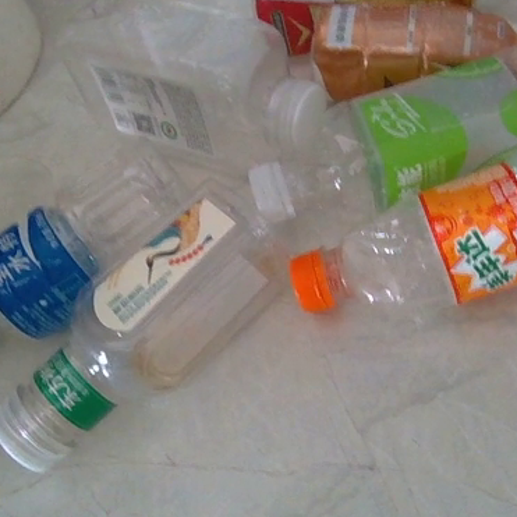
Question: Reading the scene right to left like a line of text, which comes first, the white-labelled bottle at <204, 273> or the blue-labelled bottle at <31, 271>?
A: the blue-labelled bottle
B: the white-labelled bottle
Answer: B

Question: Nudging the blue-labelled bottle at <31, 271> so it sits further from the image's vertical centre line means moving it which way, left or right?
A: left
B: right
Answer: A

